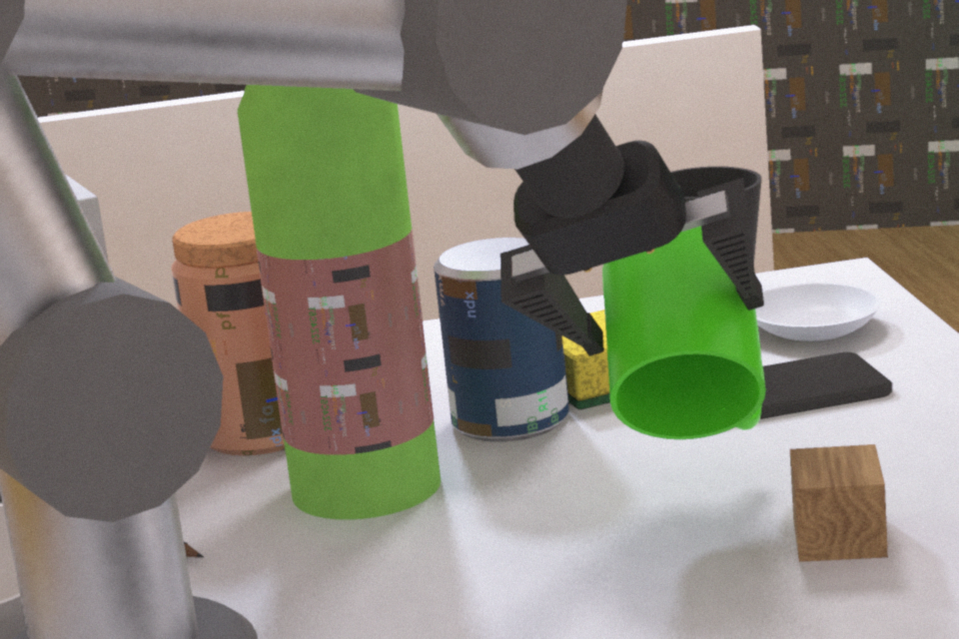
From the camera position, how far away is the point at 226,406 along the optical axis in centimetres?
122.8

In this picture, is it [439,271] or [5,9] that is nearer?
[5,9]

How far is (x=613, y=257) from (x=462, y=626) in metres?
0.199

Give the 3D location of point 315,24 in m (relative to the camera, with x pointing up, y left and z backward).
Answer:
(0.123, 0.068, -0.832)

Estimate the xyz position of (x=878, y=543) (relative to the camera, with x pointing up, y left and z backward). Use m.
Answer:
(-0.114, -0.203, -1.021)

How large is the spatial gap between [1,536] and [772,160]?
10.628 feet

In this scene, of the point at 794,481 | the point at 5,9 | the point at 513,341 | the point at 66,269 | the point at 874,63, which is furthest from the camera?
the point at 874,63

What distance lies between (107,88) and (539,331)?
10.907ft

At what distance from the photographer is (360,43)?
0.843 metres

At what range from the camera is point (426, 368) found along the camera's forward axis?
114.4 cm

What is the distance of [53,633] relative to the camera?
89.1cm

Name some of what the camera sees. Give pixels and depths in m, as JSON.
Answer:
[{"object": "bowl", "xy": [816, 311], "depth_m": 1.378}, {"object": "block", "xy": [838, 503], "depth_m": 1.016}]

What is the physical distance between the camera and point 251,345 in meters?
1.214

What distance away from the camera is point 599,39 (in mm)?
870

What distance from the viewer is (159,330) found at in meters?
0.848

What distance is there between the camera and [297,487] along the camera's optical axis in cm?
115.1

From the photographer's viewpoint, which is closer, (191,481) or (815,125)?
(191,481)

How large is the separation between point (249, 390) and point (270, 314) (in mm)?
115
